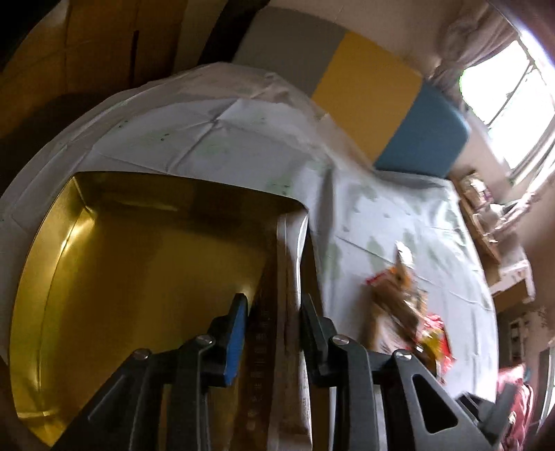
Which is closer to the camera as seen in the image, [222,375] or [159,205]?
[222,375]

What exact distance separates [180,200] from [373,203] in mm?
339

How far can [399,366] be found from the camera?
0.190 feet

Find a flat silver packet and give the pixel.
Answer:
[290,278]

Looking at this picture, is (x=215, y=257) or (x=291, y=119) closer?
(x=215, y=257)

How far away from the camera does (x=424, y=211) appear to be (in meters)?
0.707

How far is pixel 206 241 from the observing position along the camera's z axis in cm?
22.0

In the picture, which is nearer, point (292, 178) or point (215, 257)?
point (215, 257)

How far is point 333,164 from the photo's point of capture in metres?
0.396

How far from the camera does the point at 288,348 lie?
3.70 inches

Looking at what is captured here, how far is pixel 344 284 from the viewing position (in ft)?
0.835

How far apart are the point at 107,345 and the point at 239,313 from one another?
0.492 ft

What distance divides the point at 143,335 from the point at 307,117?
747 millimetres

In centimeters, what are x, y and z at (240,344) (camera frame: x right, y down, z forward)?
(-1.4, 4.5, 8.4)

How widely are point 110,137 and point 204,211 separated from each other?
0.778ft

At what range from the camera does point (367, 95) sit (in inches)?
25.33

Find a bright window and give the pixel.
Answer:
[513, 87]

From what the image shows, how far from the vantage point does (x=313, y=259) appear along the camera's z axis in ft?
0.622

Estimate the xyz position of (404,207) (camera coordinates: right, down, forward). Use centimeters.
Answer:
(50.6, -12.9, 69.3)
